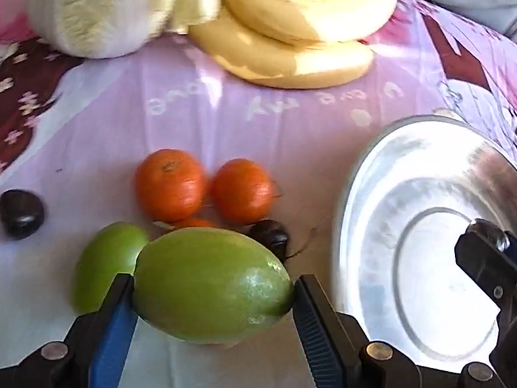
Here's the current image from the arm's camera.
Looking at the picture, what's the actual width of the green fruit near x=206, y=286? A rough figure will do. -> 5 centimeters
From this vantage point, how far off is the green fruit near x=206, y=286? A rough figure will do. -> 10 centimeters
